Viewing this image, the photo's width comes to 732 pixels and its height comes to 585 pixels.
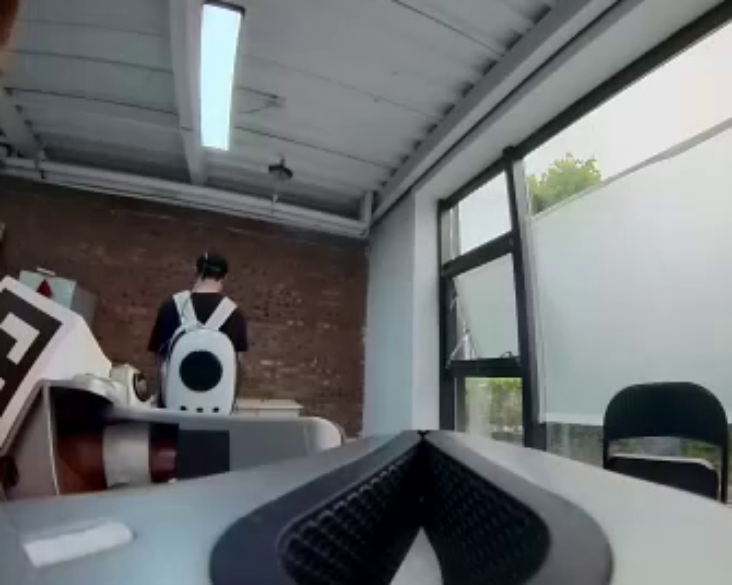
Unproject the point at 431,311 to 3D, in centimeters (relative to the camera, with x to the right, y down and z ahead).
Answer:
(51.2, 15.0, 256.6)

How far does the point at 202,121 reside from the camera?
186.3 cm

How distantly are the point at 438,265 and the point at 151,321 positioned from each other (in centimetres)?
255.2

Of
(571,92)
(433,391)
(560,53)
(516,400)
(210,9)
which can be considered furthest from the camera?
(433,391)

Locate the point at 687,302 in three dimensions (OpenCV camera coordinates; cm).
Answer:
(126.3, 6.4, 94.2)

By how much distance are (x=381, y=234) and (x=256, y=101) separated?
174.1 cm

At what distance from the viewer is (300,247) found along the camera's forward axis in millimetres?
3411

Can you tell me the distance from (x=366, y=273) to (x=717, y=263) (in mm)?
3120

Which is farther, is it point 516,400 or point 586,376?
point 516,400

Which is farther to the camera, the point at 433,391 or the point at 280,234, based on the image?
the point at 280,234

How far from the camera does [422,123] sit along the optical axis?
7.373ft

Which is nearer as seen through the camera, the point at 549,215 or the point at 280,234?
the point at 549,215

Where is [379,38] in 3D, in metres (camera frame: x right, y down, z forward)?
(0.024, -1.425, 1.565)

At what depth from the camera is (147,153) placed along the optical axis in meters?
2.745

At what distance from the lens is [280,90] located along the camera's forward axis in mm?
2027

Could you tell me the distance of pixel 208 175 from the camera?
312.7cm

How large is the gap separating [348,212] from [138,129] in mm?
2157

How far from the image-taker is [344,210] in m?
3.549

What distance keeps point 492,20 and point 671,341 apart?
182.9 cm

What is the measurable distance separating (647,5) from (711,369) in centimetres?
157.8

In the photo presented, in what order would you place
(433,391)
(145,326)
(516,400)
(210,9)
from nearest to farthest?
(210,9) → (516,400) → (433,391) → (145,326)

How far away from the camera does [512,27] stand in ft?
4.441

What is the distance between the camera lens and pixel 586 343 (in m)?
1.409
